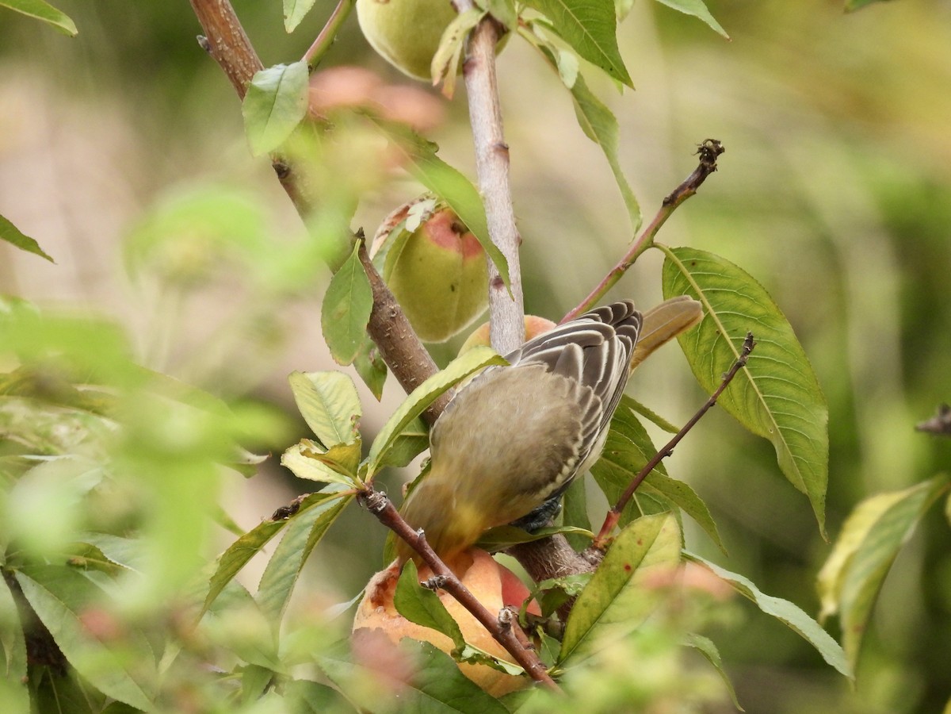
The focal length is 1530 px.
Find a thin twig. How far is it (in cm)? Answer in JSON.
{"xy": [671, 444], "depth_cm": 46.8}
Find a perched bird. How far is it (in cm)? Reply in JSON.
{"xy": [522, 429], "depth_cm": 60.3}
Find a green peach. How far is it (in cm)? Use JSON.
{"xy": [437, 274], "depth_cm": 57.6}
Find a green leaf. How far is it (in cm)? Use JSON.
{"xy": [766, 372], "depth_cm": 52.1}
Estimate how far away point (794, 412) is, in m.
0.52
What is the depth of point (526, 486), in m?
0.57
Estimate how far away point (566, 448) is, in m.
0.58
